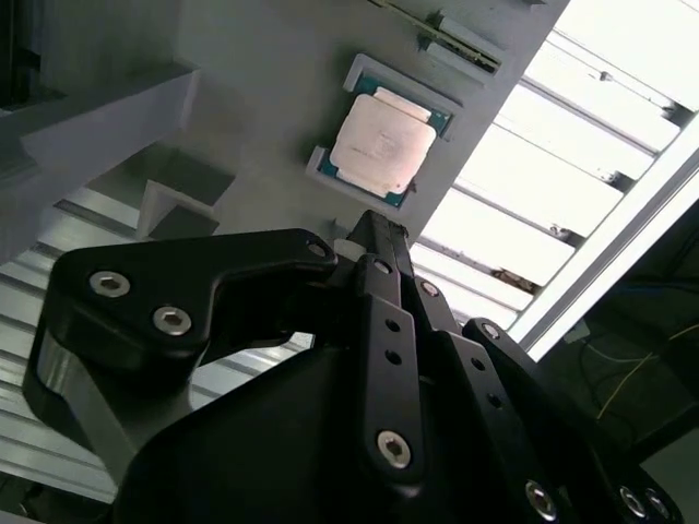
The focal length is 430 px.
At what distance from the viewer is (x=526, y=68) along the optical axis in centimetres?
20.2

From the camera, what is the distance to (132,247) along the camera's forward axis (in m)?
0.082

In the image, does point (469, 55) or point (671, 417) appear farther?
point (671, 417)

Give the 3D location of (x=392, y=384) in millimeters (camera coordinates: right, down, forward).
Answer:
(8, 22, 75)

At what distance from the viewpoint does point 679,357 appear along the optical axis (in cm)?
127.6

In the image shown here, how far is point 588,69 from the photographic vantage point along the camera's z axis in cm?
20.9

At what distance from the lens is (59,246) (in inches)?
11.05

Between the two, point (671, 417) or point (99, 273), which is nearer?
point (99, 273)

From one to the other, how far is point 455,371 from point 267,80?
0.587 feet

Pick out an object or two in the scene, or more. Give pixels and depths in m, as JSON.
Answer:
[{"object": "cpu", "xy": [378, 138], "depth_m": 0.210}]

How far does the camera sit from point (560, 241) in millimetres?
257

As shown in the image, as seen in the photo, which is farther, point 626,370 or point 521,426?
point 626,370

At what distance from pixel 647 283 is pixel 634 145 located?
109.3 cm

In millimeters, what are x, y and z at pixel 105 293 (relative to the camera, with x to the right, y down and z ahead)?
(-39, 5, 70)

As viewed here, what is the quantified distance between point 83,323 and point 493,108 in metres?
0.204

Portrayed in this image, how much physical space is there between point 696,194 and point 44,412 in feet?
0.980

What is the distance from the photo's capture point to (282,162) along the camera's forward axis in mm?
235

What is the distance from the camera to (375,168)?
0.219 m
